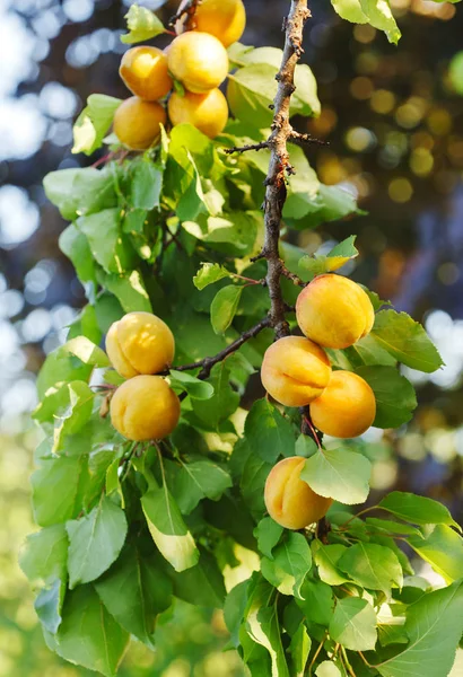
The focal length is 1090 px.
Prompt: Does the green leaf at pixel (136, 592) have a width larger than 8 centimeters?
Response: No

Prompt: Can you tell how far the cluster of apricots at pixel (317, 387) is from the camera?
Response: Around 60.2 centimeters

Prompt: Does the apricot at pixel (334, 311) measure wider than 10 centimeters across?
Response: No

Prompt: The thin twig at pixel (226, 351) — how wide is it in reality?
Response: Around 0.6 centimeters

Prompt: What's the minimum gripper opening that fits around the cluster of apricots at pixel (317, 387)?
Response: Around 6.3 centimeters

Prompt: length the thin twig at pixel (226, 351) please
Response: Around 6.5 centimeters

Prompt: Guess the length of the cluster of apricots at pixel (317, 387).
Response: Around 14.0 centimeters

